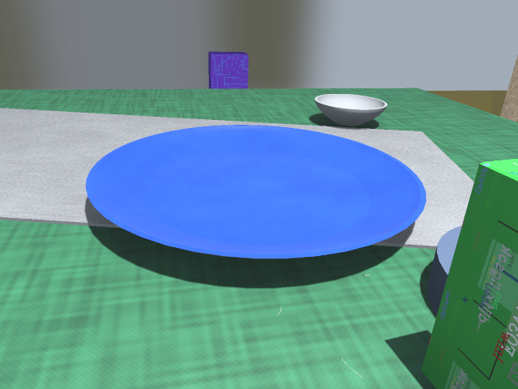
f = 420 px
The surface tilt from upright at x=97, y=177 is 56°.
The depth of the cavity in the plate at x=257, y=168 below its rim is 1.5 centimeters.
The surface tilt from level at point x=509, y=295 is 90°.
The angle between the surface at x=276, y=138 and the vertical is 66°.
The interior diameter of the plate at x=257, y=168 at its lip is 23.3 centimeters.
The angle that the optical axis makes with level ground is 25°.
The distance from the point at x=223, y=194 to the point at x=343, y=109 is 23.3 centimeters.
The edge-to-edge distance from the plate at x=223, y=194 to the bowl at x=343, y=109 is 8.5 centimeters.
